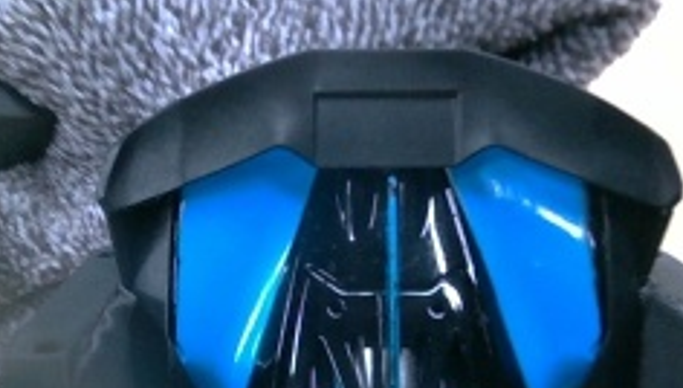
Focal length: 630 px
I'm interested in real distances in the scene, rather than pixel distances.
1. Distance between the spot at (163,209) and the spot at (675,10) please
That's roughly 10.6 inches.
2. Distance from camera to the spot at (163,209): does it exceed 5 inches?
no
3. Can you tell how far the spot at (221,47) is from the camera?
Its depth is about 4.4 inches.
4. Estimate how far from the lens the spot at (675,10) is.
I'd estimate 10.9 inches.
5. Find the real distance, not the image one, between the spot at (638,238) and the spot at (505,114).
It comes to 0.9 inches.
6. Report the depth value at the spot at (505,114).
3.0 inches or so.
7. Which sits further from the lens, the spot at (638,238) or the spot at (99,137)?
The spot at (99,137) is more distant.
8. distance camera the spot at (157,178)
Looks like 3.0 inches.
